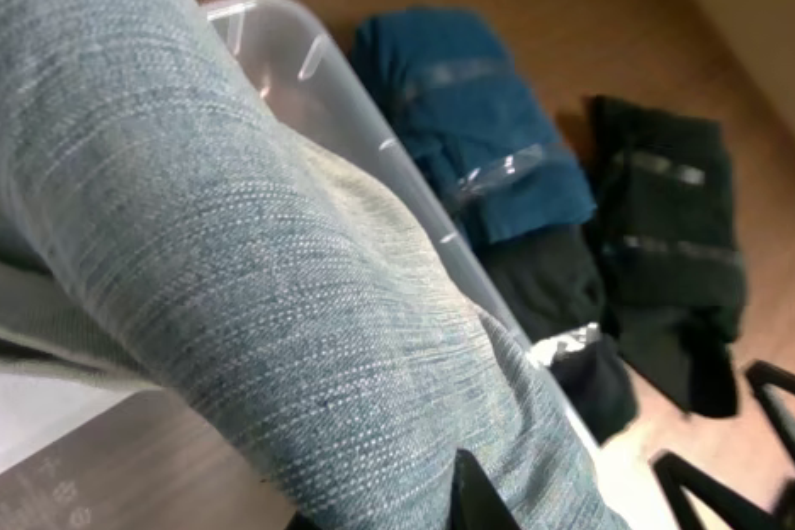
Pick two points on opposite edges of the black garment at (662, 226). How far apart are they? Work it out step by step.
Physical size ≈ 25.4 cm
Edges: (648, 110), (686, 410)
Apparent size = √((686 - 648)² + (410 - 110)²) = 302 px
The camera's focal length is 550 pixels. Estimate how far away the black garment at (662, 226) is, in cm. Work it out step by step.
Depth = focal length · physical size / apparent size = 550 · 25.4 / 302 = 46.3 cm
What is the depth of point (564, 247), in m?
0.37
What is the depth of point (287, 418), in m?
0.07
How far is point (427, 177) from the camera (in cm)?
36.8
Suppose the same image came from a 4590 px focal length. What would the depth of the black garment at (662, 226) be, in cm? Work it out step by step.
Depth = focal length · physical size / apparent size = 4590 · 25.4 / 302 = 386.0 cm
